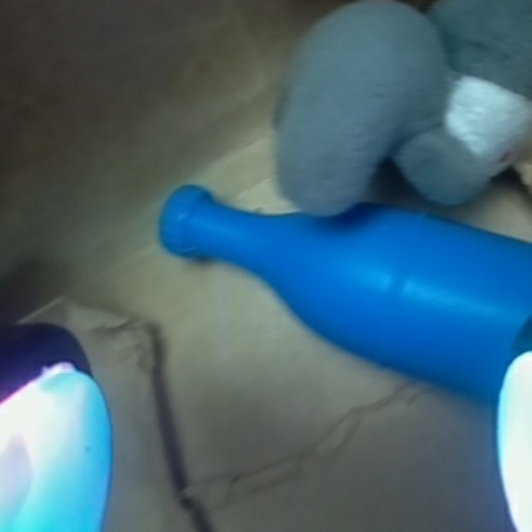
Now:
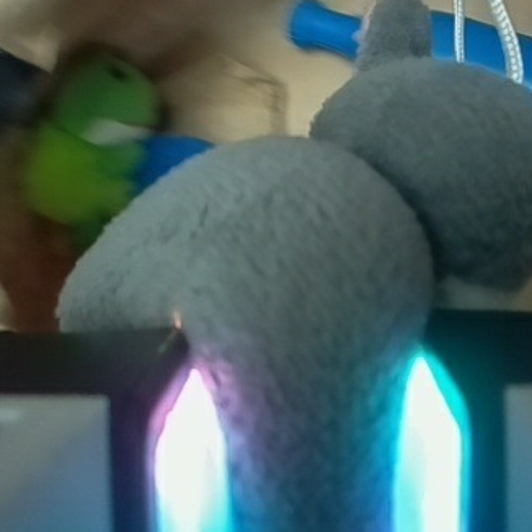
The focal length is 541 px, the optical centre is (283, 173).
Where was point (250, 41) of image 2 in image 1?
[106, 266]
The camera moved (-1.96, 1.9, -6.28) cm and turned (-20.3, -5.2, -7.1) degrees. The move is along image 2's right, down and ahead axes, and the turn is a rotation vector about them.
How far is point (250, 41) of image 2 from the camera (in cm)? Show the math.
Match in image 1: (106, 266)
Lens distortion: small
Without the rotation = (106, 266) rotated by (20.3, 5.2, 7.1) degrees = (160, 53)
Shift in x = 160 - 250 = -90 px
Pixels from centre = 160 - 283 = -123 px
Depth = (focal length · move right - pixels from centre · move ahead) / shift = (541 · (-1.96) - (-123) · (-6.28)) / (-90) = (-1060.36 - 772.44) / (-90) = -1832.8 / (-90) = 20.4 cm
